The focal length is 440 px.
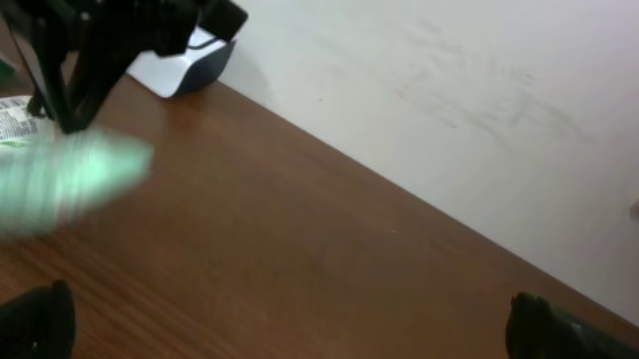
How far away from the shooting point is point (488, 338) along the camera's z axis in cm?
45.7

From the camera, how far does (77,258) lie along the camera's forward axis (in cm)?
28.3

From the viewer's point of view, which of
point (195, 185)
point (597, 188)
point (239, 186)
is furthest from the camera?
point (597, 188)

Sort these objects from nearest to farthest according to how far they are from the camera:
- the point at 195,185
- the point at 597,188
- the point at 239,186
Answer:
the point at 195,185
the point at 239,186
the point at 597,188

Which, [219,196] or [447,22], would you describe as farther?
[447,22]

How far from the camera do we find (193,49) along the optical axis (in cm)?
50.1

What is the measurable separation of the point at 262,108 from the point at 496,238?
0.386m

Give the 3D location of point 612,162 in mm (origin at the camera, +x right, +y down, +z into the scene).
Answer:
(370, -23, 587)

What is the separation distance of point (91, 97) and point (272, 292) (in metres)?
0.201

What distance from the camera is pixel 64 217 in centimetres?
30.3

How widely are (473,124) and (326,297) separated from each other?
1.116 ft

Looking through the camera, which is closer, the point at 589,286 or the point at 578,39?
the point at 578,39

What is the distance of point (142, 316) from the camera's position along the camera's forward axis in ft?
0.904

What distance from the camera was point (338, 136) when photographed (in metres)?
0.640

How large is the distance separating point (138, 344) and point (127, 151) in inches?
7.88

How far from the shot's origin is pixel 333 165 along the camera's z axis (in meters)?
0.596

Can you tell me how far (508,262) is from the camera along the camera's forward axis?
0.630m

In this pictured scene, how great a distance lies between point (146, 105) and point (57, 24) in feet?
1.034

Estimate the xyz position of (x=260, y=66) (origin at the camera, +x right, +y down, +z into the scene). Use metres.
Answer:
(-0.086, -0.162, 0.618)

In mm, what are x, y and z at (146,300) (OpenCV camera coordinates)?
(-115, 80, 287)

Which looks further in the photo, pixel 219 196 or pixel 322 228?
pixel 322 228

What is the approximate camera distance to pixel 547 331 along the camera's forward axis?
0.086 meters

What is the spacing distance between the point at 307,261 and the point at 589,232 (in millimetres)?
439
